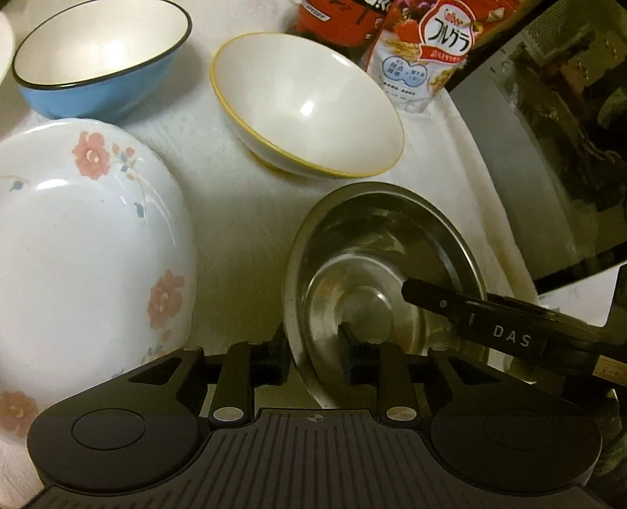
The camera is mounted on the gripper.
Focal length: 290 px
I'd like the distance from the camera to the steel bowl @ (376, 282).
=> Approx. 19.9 cm
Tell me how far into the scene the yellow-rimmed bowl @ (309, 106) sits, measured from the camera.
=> Approx. 24.4 cm
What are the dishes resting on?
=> A whitish cloth-like surface
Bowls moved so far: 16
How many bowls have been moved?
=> 16 bowls
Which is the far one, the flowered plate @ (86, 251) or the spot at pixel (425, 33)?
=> The spot at pixel (425, 33)
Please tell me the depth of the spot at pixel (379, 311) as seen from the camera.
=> Approx. 19.6 cm
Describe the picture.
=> A black gripper reaches toward a shiny metal bowl on a whitish surface, with other bowls, a dish with a floral pattern and colourful packages nearby.
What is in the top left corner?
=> It is a bowl that is blue outside and white inside, with a dark rim.
